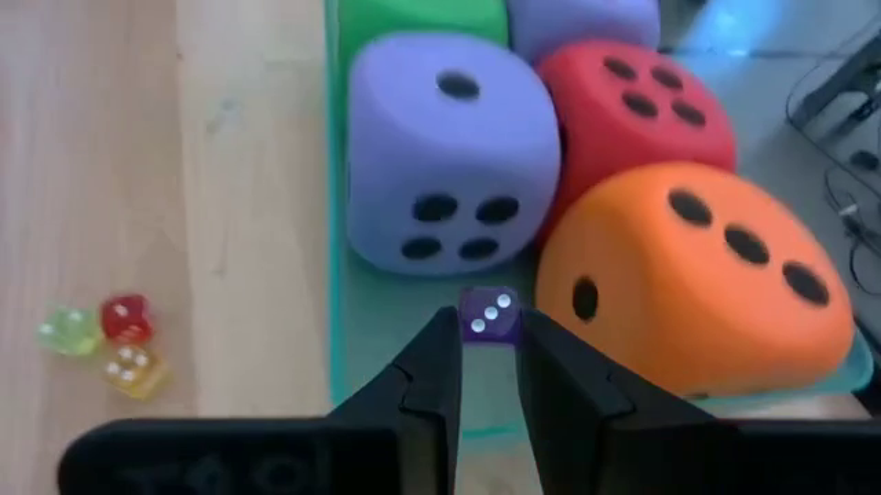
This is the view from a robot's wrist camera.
Prompt: Tell me: the small purple die at (487, 303) or the yellow die at (135, 370), which is nearer the camera?
Response: The small purple die.

Prompt: Tell me: the tray at (383, 304) or the tiny red die at (127, 325), which is nearer the camera?
Response: The tiny red die.

Prompt: For my lab report, what is the width of the small purple die at (487, 303)?
Response: 1.4 cm.

Prompt: I need the width of the yellow die at (135, 370).
Response: 1.7 cm.

Prompt: If I drew a straight line from the small purple die at (487, 303) to the yellow die at (135, 370), how long would it be?
Response: 13.1 cm.

Prompt: Distance between the tiny red die at (127, 325) and the tray at (383, 304) please
Response: 9.8 cm.

